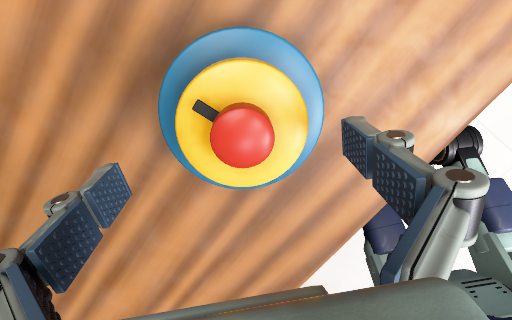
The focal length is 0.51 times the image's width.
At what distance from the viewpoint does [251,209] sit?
0.961 feet

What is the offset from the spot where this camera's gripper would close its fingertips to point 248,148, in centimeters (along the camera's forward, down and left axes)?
(0.2, -0.6, -1.0)

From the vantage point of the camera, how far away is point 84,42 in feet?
0.708

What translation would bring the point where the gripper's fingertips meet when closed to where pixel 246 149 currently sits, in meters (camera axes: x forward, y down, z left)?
(0.002, -0.005, -0.009)

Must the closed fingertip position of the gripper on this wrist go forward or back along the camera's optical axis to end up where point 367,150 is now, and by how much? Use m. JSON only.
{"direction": "back", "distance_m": 0.035}

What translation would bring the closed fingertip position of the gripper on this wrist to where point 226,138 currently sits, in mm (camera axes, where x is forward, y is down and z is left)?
(-1, -12, 4)

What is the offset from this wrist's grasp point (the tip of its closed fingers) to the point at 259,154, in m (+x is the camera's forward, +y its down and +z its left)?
(0.004, -0.002, -0.017)

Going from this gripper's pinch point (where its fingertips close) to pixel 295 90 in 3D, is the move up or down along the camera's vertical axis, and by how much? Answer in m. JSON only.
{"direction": "up", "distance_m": 0.045}

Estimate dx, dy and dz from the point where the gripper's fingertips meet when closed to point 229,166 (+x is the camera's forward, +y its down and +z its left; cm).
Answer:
(2.7, 0.6, 0.5)

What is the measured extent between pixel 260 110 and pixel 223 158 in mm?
39

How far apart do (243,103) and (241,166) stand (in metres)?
0.041

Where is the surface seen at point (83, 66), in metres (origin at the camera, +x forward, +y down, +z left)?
(0.223, -0.078, 0.143)

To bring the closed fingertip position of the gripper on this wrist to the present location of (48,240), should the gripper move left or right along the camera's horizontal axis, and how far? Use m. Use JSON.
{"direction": "left", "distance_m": 0.068}

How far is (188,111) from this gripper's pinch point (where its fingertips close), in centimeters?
4.4

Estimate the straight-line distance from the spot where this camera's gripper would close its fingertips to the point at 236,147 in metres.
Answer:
0.007

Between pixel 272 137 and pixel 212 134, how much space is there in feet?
0.125

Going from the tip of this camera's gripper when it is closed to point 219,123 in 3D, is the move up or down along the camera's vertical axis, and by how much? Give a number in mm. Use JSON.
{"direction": "up", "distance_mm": 21}

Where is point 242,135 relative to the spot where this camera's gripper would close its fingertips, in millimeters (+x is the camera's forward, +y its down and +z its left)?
(-2, -14, -6)

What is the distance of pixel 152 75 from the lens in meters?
0.229

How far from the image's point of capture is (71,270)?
0.381 feet
